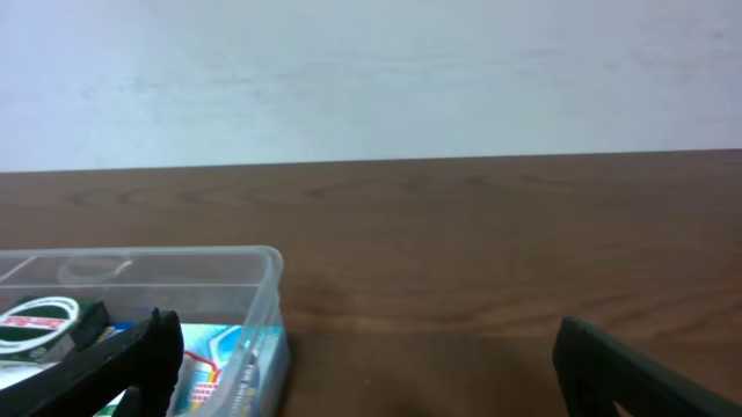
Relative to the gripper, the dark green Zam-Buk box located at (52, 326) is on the left.
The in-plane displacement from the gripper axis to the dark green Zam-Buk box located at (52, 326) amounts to 23.1 cm to the left and 12.1 cm down.
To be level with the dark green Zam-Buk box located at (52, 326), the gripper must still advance 13.8 cm.
